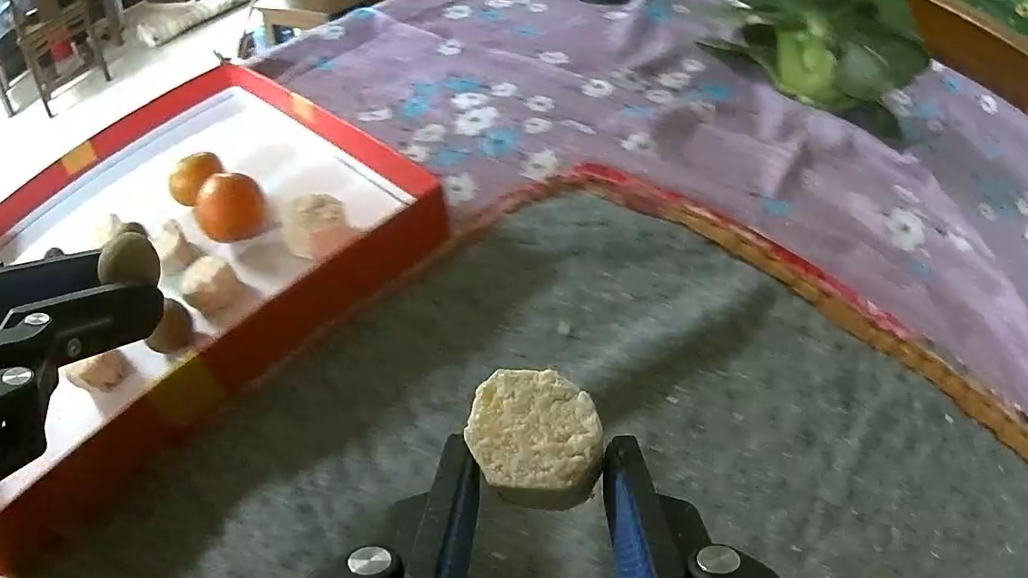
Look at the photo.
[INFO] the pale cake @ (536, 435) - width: 3 centimetres
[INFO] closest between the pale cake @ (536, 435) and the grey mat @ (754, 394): the pale cake
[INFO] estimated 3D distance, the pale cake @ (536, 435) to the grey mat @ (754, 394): 13 centimetres
